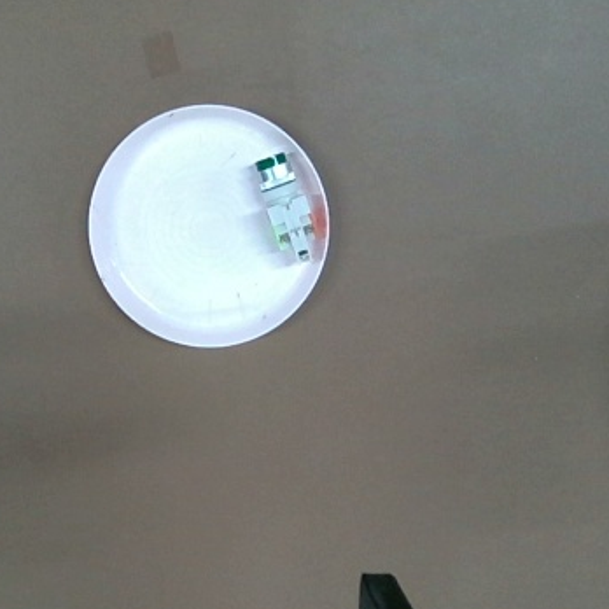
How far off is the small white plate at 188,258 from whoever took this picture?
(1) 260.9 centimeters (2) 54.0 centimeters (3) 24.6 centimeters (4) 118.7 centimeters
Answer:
(2) 54.0 centimeters
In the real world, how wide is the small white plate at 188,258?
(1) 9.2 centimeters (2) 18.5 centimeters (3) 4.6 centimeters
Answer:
(2) 18.5 centimeters
